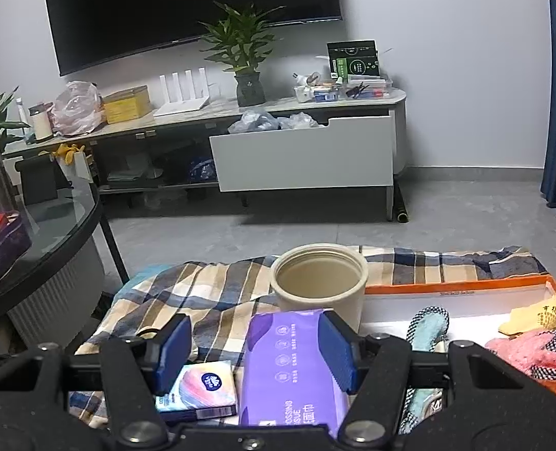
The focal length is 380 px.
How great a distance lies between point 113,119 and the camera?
1579 millimetres

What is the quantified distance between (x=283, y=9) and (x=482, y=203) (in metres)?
1.14

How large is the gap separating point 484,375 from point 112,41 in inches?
75.17

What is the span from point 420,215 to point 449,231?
15.8cm

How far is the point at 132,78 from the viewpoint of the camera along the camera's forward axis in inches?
65.72

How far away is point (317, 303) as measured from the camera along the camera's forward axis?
0.988ft

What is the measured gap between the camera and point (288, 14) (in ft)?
4.49

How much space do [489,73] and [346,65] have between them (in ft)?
2.10

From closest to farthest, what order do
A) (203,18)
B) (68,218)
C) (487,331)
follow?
(487,331)
(68,218)
(203,18)

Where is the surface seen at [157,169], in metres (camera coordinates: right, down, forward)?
(-0.515, -0.241, 1.579)

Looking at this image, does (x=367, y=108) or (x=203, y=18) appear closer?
(x=367, y=108)

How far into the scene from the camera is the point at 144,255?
1422 millimetres

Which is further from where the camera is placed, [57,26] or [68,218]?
[57,26]

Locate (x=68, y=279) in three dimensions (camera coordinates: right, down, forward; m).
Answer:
(-0.410, 0.107, 0.665)

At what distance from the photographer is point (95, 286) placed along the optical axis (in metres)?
0.77

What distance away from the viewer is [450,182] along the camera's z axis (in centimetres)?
162.8

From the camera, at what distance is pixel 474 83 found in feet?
4.64

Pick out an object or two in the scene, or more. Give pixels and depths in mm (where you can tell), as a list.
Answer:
- small pack (199,390): 317 mm
- TV stand (302,147): 1228 mm
- orange-rimmed white tray (481,287): 372 mm
- pink glove (553,356): 207 mm
- round glass table (44,249)
- beige cup (320,280): 376 mm
